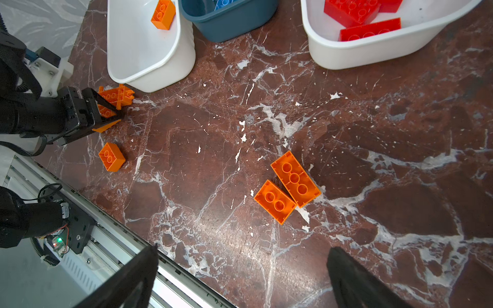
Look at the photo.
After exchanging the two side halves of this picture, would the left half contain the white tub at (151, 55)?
No
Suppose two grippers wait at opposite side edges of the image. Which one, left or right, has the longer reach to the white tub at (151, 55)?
Right
